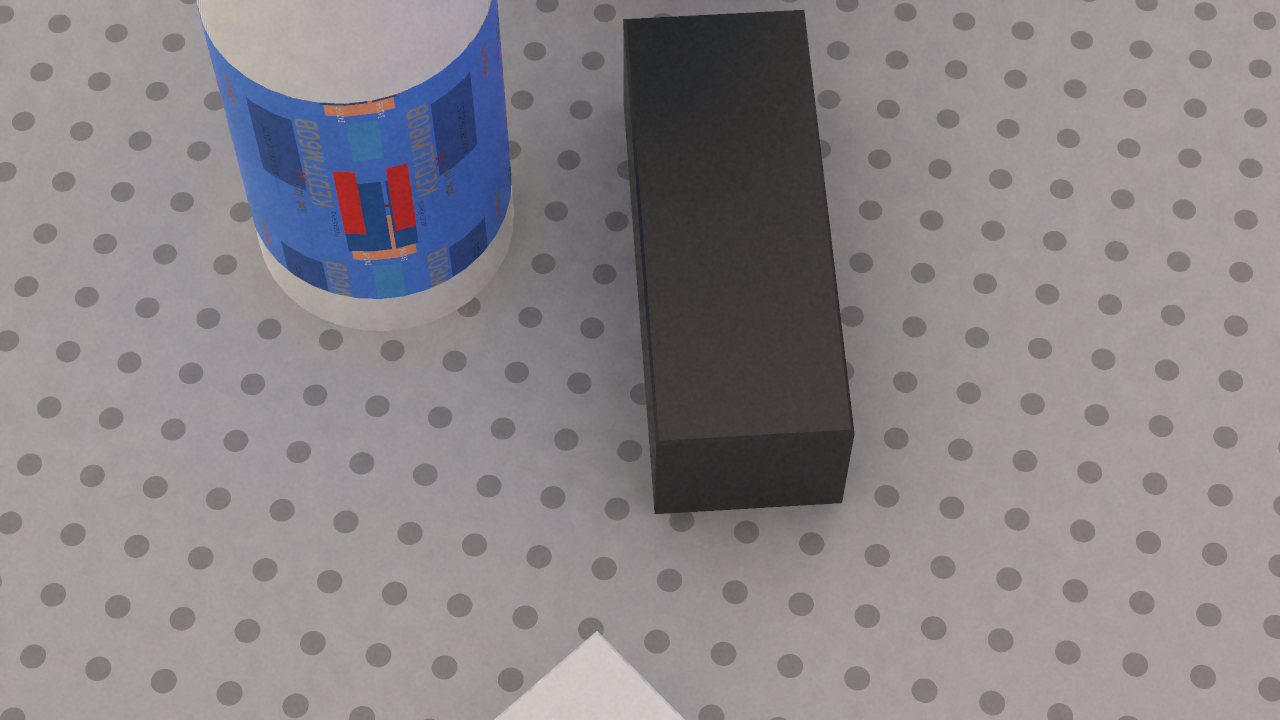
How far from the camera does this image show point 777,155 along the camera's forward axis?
54.0 centimetres

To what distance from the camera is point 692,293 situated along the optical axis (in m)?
0.524

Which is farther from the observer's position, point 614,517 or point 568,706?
point 614,517

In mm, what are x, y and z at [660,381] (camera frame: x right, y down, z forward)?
(4, 4, 514)

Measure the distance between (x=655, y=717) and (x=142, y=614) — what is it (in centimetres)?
11.7

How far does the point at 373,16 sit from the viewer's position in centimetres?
46.2

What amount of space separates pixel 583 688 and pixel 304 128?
12.3 centimetres

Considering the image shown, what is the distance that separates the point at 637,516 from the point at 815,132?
9.2 cm

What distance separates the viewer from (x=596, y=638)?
496 mm

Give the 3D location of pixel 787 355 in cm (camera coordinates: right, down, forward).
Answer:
(3.1, -0.1, 51.7)

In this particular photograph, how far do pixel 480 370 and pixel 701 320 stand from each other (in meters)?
0.060

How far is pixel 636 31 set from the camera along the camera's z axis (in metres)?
0.555

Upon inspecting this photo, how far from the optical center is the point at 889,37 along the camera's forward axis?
0.598m

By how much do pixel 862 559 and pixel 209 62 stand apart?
0.198m

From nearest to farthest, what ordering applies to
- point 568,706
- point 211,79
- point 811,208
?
1. point 568,706
2. point 811,208
3. point 211,79

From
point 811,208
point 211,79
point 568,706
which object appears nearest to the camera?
point 568,706

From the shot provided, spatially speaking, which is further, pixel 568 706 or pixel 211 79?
pixel 211 79

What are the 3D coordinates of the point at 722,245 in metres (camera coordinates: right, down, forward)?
(0.018, -0.024, 0.530)

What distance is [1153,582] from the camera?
20.95 inches

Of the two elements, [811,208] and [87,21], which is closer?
[811,208]

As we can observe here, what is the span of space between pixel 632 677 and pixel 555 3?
186 millimetres

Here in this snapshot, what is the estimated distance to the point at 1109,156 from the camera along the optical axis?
58.2 cm

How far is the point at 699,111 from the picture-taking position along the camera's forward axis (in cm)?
54.5
